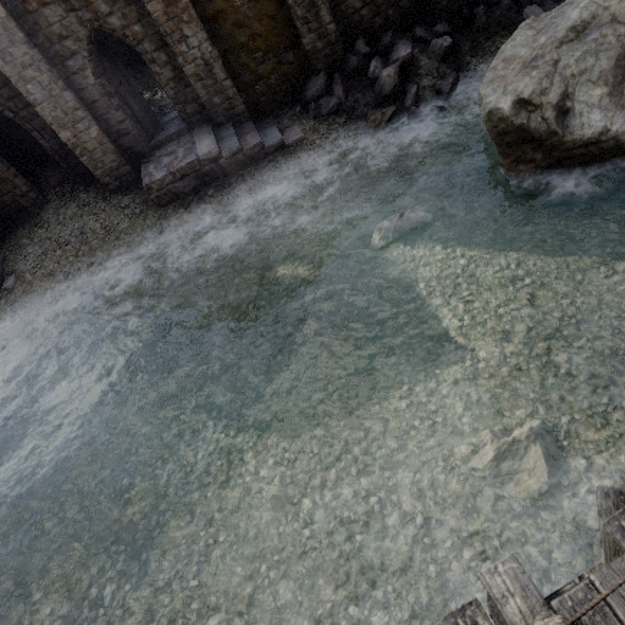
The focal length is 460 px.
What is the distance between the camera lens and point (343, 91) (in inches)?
675

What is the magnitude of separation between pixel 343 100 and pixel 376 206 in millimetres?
5414

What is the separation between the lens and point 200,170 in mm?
17072

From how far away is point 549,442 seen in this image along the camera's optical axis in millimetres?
8164

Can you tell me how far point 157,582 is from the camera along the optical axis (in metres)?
9.53

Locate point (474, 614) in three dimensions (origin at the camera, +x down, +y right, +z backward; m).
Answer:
(3.52, 1.90, -5.20)

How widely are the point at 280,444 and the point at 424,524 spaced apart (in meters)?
3.71

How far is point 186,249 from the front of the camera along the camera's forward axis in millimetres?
16213

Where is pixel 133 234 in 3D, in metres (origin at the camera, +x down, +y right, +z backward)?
(-2.86, -6.49, -17.41)

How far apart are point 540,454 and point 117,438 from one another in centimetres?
1022

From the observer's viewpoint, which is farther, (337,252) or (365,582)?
(337,252)

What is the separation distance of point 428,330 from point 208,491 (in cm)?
628

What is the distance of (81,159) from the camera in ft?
58.1

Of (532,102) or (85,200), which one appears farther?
(85,200)

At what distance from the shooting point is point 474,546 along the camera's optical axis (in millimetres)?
7641

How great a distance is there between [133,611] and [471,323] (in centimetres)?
928

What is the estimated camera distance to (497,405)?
915 centimetres

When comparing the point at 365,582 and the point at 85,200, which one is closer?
the point at 365,582

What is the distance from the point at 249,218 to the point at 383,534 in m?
11.2

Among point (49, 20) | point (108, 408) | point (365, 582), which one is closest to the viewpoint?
point (365, 582)

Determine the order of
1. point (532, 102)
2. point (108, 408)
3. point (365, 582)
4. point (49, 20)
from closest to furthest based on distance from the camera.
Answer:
point (365, 582), point (532, 102), point (108, 408), point (49, 20)

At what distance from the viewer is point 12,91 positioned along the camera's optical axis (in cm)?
1693

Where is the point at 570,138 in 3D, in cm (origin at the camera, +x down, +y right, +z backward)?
(-425, 636, -1095)
